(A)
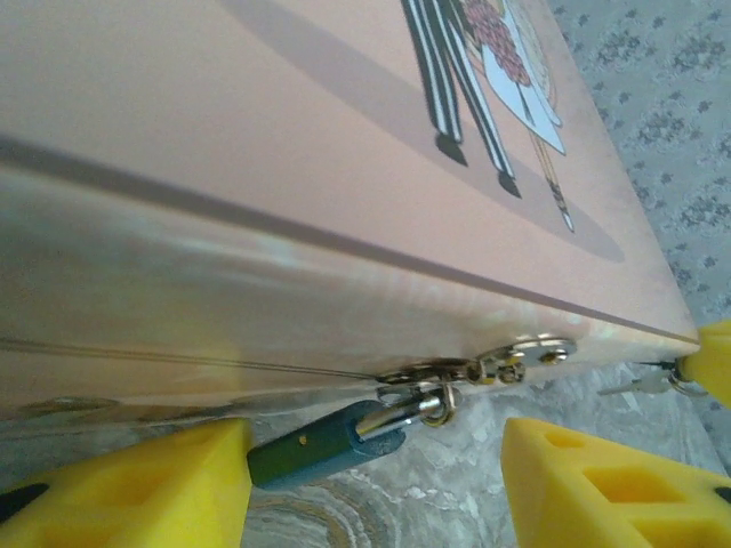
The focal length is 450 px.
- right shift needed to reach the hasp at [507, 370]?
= Yes.
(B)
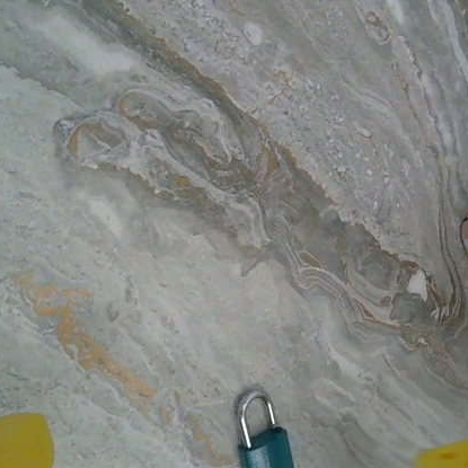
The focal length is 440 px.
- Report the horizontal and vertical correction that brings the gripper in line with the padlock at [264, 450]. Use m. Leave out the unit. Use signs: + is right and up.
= (0.002, -0.095)
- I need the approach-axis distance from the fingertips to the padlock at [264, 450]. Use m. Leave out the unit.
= 0.080
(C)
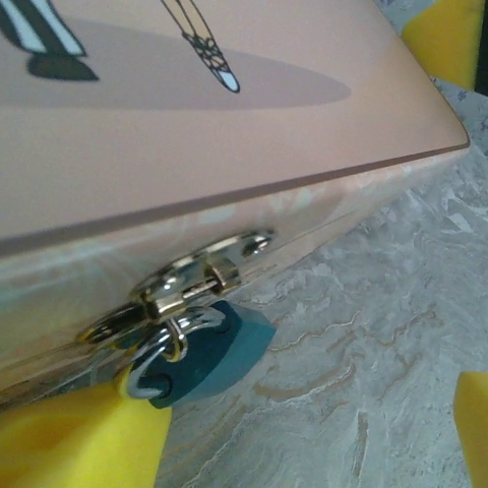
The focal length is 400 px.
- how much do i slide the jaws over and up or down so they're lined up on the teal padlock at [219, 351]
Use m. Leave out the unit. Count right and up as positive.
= (-0.018, 0.016)
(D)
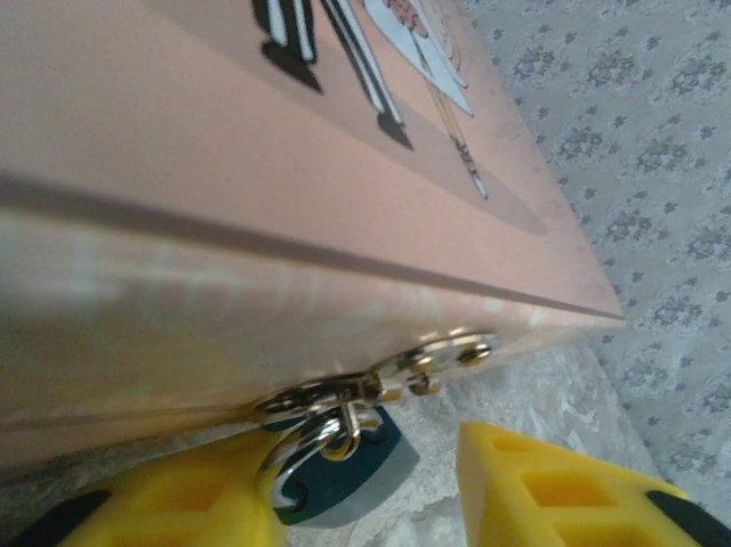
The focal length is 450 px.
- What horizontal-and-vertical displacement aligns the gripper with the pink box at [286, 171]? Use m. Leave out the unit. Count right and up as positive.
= (-0.010, 0.061)
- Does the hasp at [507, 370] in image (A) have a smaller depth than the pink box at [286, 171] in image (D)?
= No.
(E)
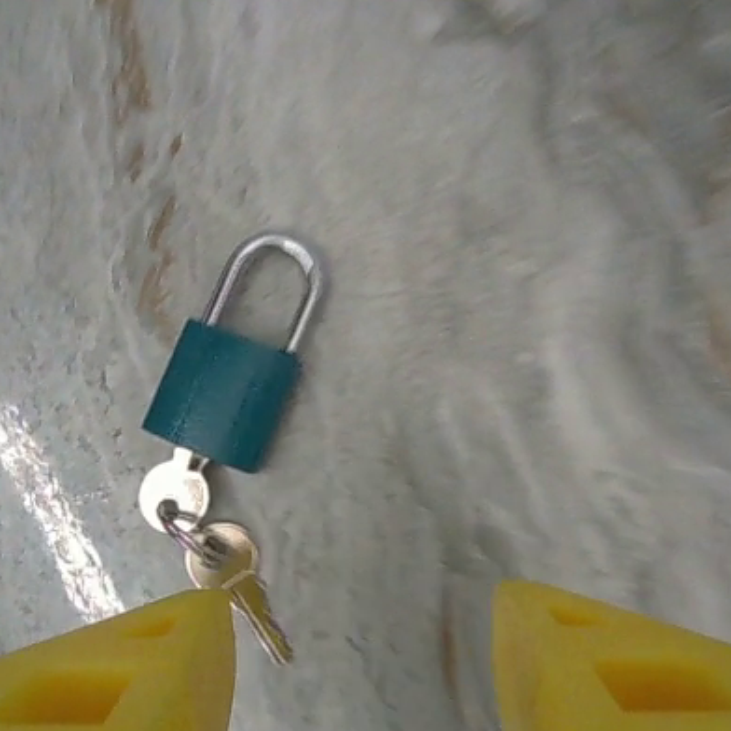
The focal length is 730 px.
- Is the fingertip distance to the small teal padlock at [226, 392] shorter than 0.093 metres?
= Yes.
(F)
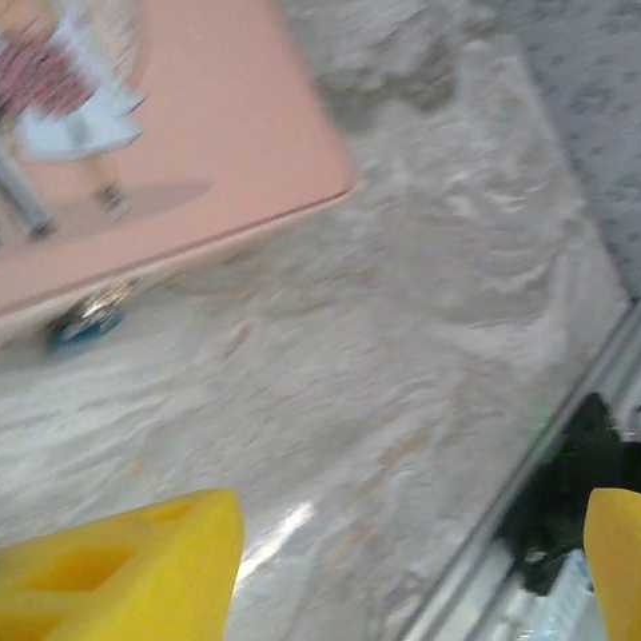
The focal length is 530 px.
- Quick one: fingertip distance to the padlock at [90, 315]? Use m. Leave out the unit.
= 0.139
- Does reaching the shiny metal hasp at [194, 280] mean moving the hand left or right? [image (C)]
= left
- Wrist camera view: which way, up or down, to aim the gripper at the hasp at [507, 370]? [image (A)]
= up
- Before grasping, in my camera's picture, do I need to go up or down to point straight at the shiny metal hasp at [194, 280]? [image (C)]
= up
